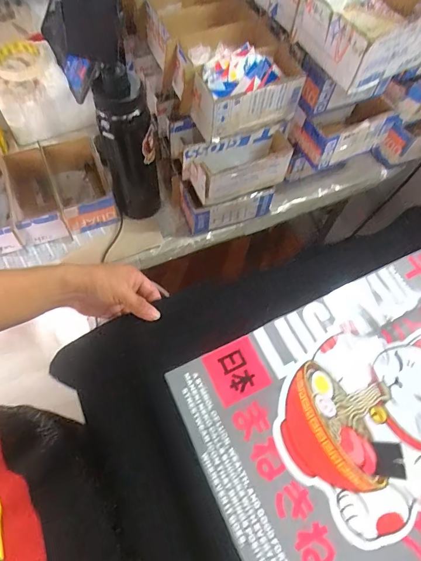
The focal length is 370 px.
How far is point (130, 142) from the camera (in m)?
0.56
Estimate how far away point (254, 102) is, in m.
0.52
